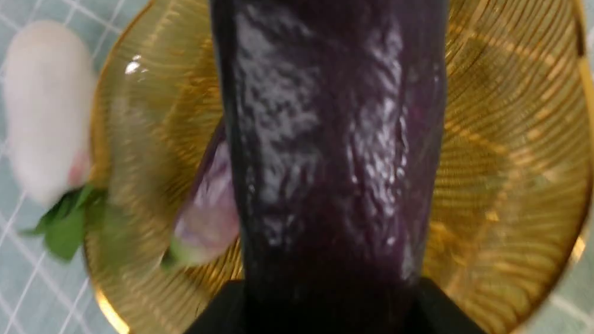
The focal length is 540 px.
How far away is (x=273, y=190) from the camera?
3.43 inches

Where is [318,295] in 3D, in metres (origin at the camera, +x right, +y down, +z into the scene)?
(0.004, 0.021, 0.089)

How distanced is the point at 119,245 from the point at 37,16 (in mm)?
251

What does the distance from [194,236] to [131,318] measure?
0.164ft

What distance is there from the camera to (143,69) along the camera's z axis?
30.4cm

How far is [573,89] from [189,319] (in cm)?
19.2

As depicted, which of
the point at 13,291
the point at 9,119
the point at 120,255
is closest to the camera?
the point at 120,255

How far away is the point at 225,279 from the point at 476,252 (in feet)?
0.408

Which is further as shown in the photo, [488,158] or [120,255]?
[120,255]

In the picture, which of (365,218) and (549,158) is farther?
(549,158)

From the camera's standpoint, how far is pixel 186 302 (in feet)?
0.868

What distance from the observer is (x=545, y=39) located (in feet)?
0.612

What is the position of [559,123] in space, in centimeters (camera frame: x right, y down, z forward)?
(8.8, -1.5, 18.0)

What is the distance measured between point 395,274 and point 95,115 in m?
0.244

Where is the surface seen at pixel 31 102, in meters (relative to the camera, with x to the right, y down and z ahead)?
(-0.155, -0.037, 0.321)

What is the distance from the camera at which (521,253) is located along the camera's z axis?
184 millimetres

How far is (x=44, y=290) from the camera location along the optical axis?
36.5 cm

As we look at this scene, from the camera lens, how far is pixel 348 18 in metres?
0.081

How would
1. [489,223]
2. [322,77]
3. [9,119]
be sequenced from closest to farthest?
[322,77], [489,223], [9,119]

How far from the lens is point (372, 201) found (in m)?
0.085

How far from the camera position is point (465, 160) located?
0.219m

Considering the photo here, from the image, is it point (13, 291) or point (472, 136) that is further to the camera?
point (13, 291)

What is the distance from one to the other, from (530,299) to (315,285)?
101 millimetres
